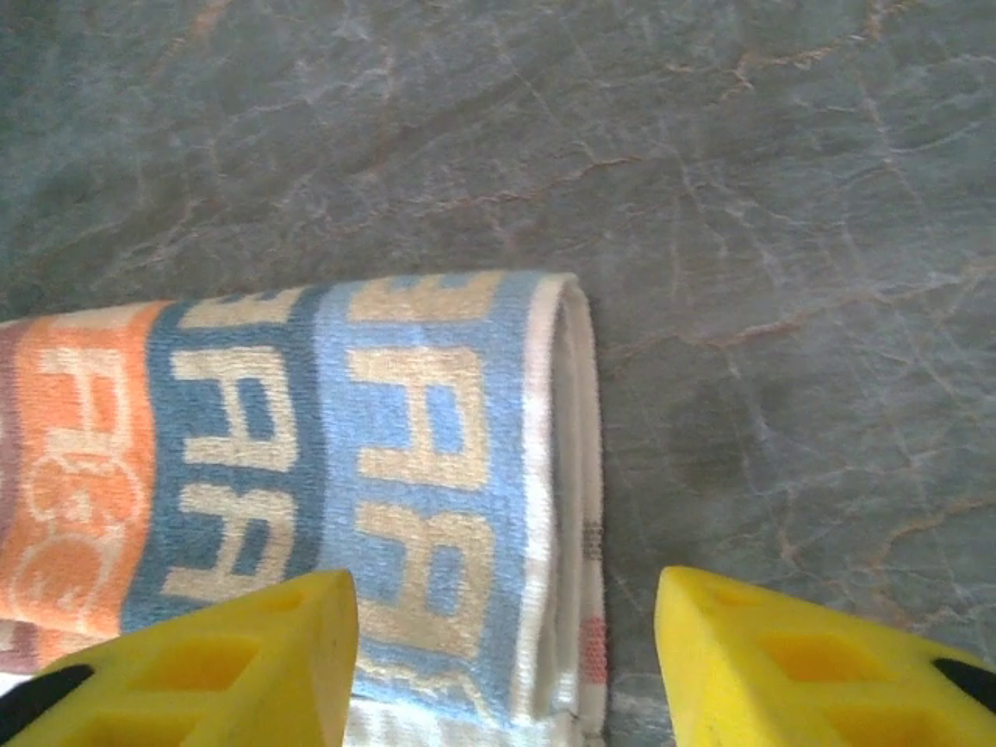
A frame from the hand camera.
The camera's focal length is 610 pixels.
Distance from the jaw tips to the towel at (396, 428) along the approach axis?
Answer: 65 millimetres
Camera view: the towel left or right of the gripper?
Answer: left
